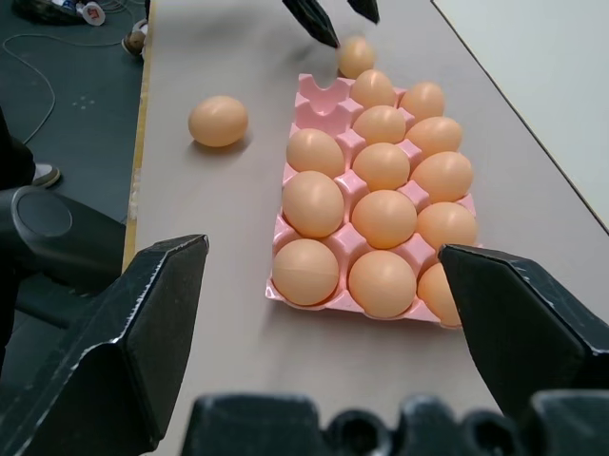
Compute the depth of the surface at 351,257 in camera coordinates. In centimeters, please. Roughly 22.9 cm from the viewpoint.
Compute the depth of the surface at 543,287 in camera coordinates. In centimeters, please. Roughly 6.6 cm from the viewpoint.
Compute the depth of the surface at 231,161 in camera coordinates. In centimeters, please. Roughly 30.3 cm from the viewpoint.
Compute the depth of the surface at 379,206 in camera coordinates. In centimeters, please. Roughly 23.8 cm from the viewpoint.
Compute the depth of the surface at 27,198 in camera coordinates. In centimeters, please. Roughly 37.6 cm from the viewpoint.
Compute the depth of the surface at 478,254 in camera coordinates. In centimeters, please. Roughly 8.3 cm from the viewpoint.
